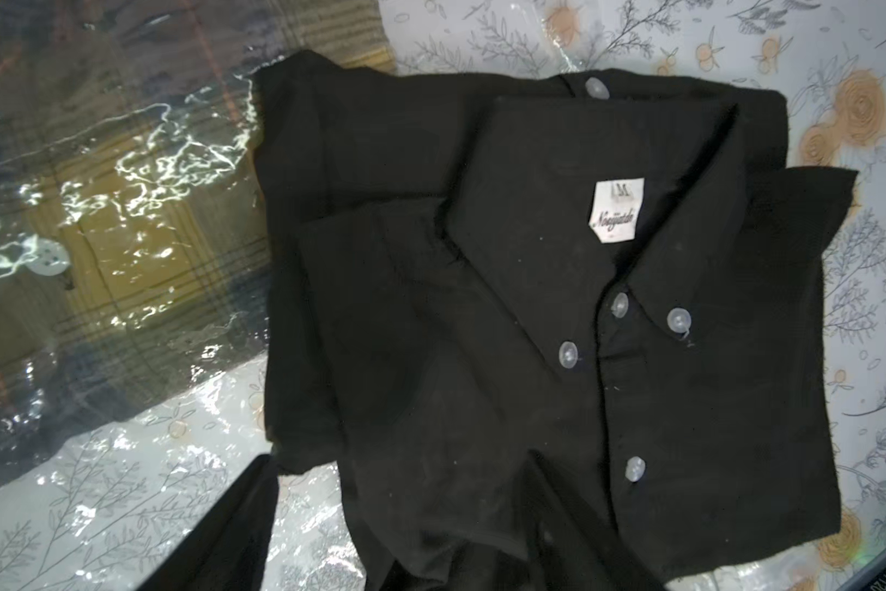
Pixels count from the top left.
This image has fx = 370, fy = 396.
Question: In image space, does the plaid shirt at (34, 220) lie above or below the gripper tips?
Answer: above

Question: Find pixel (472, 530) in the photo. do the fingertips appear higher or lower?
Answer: higher

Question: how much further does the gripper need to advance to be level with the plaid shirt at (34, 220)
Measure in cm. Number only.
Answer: 5.1

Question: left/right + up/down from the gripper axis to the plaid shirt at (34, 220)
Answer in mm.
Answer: 118 to the left / 45 up

